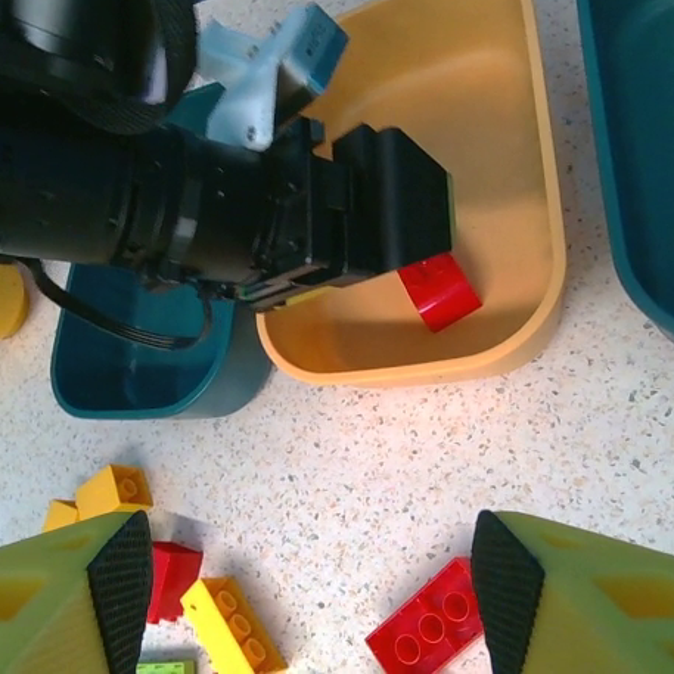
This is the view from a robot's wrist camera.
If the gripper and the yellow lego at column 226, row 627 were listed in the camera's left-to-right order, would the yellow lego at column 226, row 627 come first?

Yes

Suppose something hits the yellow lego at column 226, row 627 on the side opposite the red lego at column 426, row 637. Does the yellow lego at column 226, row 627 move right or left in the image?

Right

